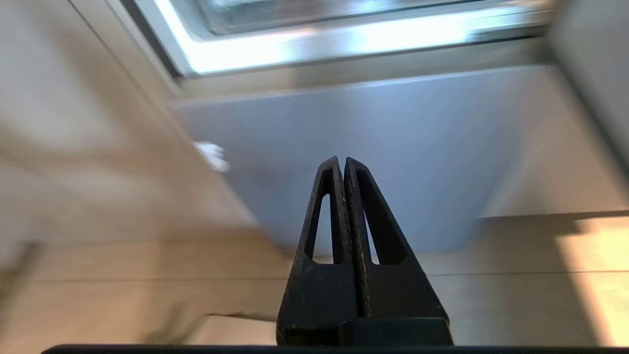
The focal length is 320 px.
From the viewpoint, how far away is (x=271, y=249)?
1.192 metres

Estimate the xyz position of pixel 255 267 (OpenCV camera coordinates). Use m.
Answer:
(-0.214, 0.329, 1.164)

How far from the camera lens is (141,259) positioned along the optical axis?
1.260 metres

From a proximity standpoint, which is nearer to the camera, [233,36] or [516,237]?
[233,36]

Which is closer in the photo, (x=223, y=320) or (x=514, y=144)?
(x=514, y=144)

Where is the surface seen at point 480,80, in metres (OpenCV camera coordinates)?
(0.246, -0.142, 0.468)

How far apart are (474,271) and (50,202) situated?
136.2cm

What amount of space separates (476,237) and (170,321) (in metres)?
1.106

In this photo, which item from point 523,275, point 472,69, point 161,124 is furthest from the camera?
point 523,275

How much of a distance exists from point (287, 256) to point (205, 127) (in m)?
0.695

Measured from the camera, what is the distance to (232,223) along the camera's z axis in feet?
3.623

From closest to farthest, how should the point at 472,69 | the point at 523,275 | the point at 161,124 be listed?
the point at 472,69
the point at 161,124
the point at 523,275

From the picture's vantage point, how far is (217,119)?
21.12 inches

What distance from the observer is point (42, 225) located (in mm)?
1139

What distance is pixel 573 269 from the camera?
0.997m

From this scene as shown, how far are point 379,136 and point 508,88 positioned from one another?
21.0cm

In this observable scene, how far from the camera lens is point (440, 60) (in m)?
0.473

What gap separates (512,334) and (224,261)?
971 millimetres

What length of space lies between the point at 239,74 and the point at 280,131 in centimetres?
11.4

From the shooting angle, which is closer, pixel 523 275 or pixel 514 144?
pixel 514 144

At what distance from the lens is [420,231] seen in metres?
0.928

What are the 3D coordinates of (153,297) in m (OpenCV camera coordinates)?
(-0.590, 0.442, 1.168)

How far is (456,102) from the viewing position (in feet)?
1.652
